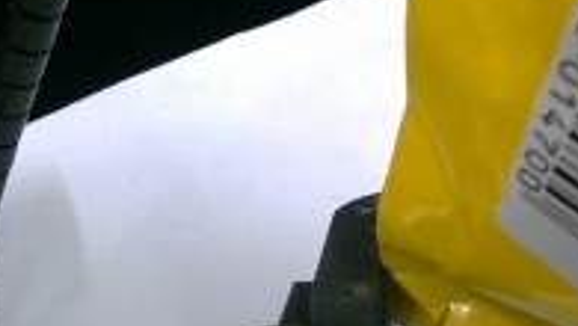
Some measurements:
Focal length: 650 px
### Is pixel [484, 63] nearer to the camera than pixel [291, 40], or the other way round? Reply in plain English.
Pixel [484, 63], I think.

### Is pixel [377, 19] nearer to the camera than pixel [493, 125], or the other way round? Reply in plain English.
Pixel [493, 125], I think.

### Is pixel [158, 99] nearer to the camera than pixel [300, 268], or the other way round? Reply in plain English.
Pixel [300, 268], I think.

